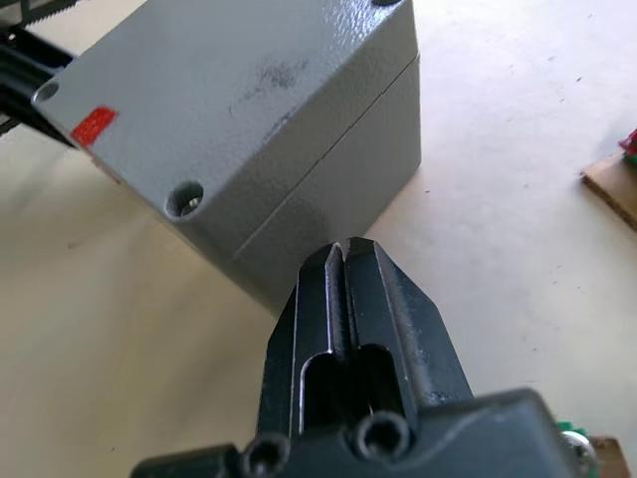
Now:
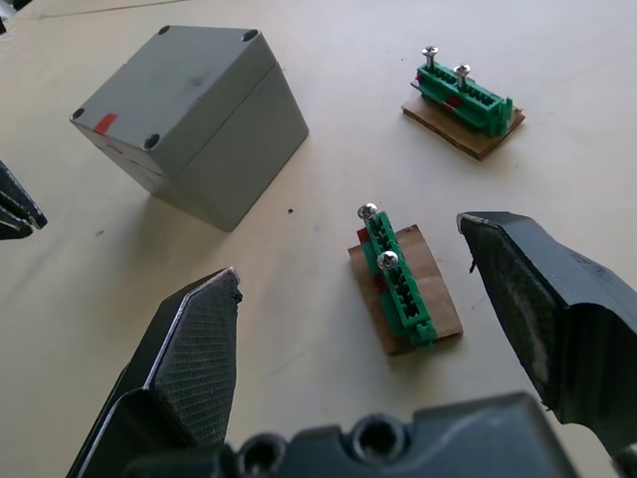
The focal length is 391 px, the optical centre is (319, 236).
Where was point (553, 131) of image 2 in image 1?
out of view
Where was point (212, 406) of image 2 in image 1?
on the gripper
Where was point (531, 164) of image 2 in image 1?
out of view
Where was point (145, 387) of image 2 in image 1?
on the gripper
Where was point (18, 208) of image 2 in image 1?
out of view
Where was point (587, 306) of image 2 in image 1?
on the gripper
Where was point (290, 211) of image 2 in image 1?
hidden
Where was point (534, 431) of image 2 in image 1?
on the gripper
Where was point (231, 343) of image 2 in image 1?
on the gripper
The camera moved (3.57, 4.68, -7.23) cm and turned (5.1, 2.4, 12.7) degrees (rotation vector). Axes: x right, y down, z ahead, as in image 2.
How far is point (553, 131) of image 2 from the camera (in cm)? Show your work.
In image 1: out of view, so can't triangulate
Estimated depth: about 15.4 cm
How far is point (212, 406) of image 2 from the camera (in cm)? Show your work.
In image 1: it moves with the camera, so can't triangulate
Estimated depth: about 7.6 cm
